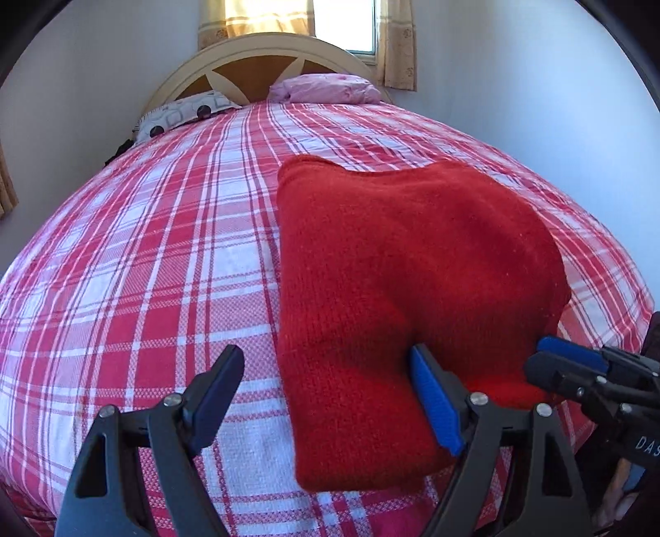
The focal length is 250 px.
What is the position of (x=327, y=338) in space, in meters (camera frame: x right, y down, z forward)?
(0.002, 0.023, 0.102)

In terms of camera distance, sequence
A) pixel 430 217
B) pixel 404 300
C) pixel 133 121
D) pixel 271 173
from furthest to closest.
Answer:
pixel 133 121 → pixel 271 173 → pixel 430 217 → pixel 404 300

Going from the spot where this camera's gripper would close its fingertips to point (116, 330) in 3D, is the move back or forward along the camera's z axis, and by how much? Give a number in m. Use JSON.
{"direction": "forward", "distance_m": 0.022}

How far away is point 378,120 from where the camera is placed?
0.694 meters

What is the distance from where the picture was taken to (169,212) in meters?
0.283

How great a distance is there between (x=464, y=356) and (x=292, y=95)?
1.377 m

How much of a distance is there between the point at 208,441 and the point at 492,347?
135mm

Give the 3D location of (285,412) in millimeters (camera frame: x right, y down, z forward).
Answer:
(-20, 70, 121)

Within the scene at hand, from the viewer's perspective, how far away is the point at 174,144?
0.644m

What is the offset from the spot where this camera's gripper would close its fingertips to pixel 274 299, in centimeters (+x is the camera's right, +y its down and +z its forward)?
(-3.4, -2.2, 4.7)

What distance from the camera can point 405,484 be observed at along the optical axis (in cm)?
8.9

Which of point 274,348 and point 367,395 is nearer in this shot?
point 367,395

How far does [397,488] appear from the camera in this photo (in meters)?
0.088

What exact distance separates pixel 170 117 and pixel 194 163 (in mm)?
953

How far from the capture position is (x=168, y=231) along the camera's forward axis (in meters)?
0.250

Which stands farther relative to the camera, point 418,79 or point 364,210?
point 418,79

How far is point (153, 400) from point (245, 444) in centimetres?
6.6

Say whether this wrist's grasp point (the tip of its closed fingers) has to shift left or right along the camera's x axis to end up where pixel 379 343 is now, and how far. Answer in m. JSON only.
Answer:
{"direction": "right", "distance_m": 0.024}

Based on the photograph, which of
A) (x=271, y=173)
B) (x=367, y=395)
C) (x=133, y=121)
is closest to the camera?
(x=367, y=395)

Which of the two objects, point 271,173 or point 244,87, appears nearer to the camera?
point 271,173

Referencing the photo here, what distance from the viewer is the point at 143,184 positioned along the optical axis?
1.237ft

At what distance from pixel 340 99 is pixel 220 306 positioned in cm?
132.1

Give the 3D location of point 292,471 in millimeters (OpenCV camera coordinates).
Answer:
(-15, 94, 98)

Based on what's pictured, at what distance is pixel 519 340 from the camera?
10.6 centimetres

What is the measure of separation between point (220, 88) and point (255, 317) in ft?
5.883

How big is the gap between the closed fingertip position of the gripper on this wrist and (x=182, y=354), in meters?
0.094

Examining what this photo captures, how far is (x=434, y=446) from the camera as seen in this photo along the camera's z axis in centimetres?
7.5
